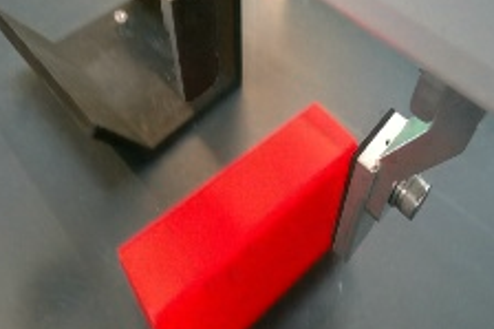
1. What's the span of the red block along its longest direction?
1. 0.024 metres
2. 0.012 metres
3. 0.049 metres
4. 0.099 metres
4
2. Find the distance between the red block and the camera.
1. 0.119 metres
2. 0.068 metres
1
